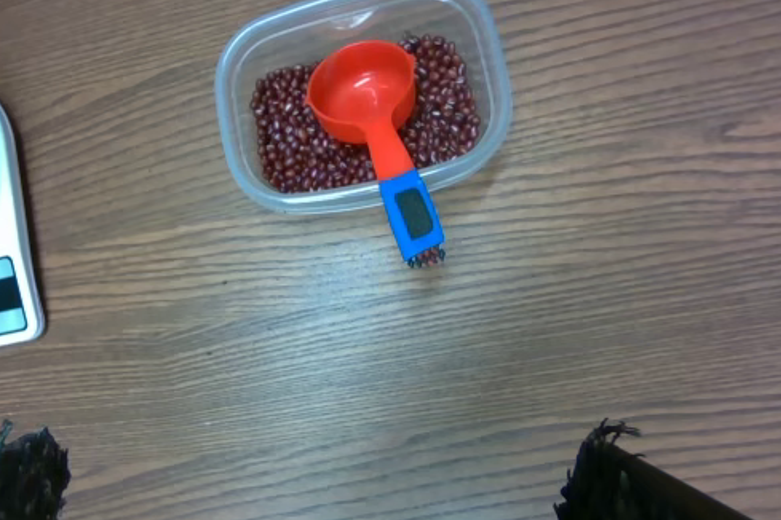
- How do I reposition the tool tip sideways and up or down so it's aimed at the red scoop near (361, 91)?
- Needs 2.3cm to the right and 4.0cm up to point at the red scoop near (361, 91).
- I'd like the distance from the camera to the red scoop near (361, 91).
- I'd say 33.1cm.
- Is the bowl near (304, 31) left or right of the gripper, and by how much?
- Should be 1.3cm to the left.
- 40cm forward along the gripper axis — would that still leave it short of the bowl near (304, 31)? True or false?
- false
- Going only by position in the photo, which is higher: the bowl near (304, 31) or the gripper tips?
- In the photo, the bowl near (304, 31) appears higher than the gripper tips.
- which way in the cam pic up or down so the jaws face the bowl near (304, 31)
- Up, in its own frame.
